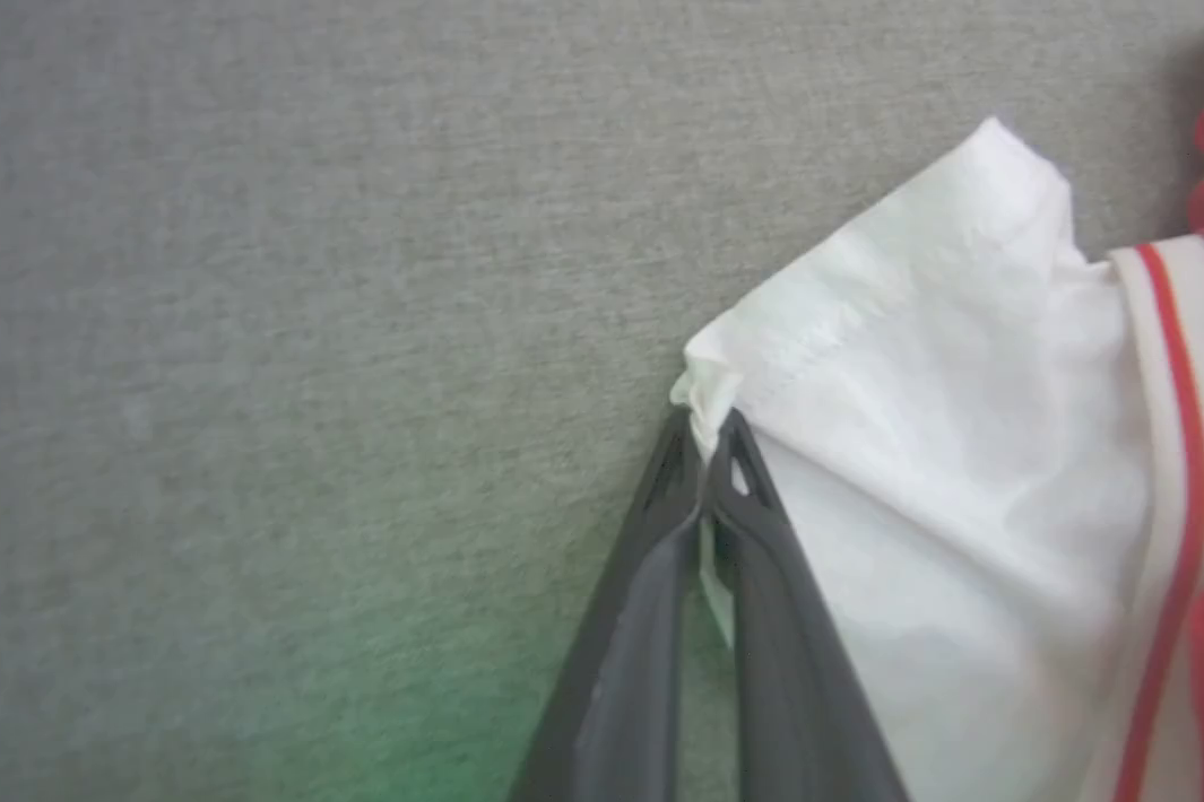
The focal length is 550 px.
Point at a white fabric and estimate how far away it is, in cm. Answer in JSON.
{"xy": [921, 363], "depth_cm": 10.8}
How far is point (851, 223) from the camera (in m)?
0.110
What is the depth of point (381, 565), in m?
0.087
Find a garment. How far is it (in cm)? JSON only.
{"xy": [1088, 447], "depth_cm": 10.9}
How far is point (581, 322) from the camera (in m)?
0.099
